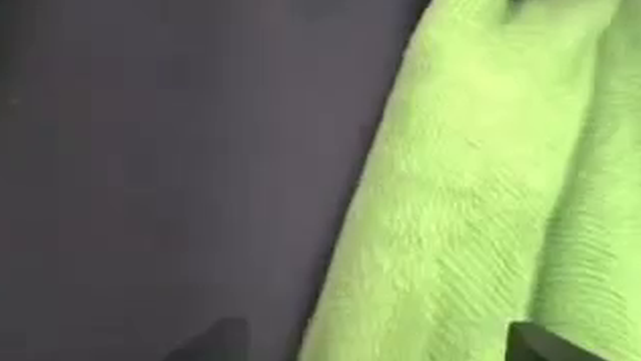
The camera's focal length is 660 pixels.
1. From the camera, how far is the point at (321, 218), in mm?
159 mm
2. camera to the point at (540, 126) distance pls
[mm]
157 mm
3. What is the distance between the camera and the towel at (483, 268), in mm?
142 mm
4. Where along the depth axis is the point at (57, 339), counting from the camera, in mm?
142 mm
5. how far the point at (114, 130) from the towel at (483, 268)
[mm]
93 mm
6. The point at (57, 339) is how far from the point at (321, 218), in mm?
66 mm
